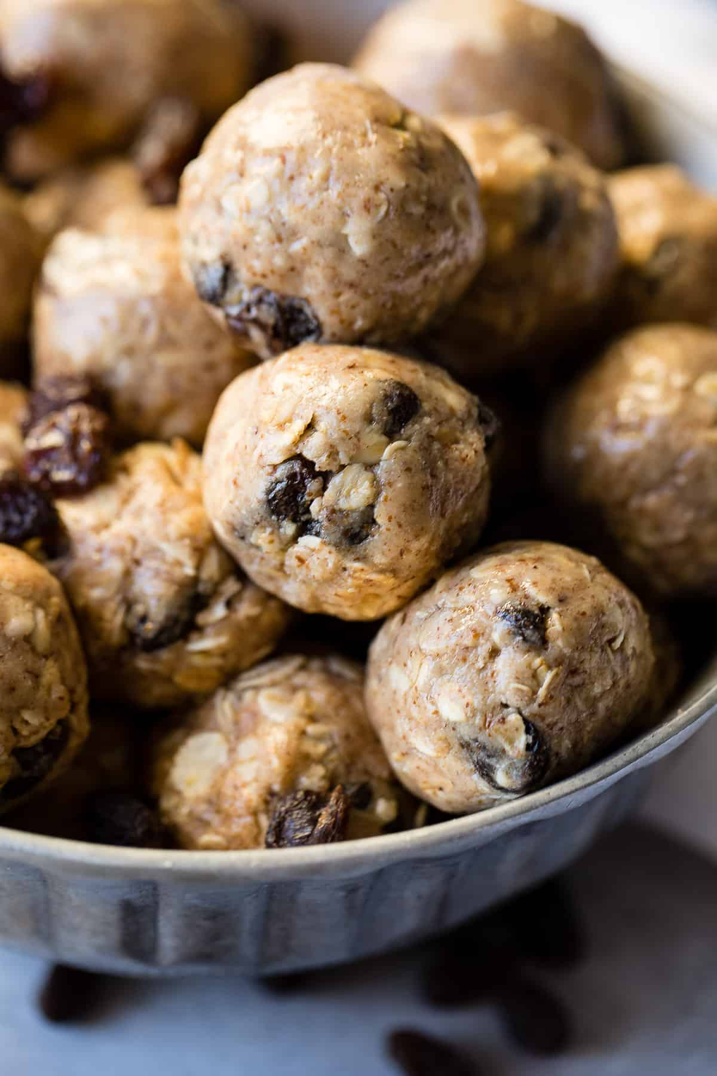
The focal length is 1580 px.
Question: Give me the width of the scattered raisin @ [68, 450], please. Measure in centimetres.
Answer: The width across the scattered raisin @ [68, 450] works out to 1.0 centimeters.

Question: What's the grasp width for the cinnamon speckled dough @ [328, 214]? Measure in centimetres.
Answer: The real-world width of the cinnamon speckled dough @ [328, 214] is close to 3.4 centimeters.

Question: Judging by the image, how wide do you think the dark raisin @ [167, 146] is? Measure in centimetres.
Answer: The width across the dark raisin @ [167, 146] works out to 0.9 centimeters.

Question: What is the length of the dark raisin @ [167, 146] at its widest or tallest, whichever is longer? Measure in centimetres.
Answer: The maximum extent of the dark raisin @ [167, 146] is roughly 1.6 centimeters.

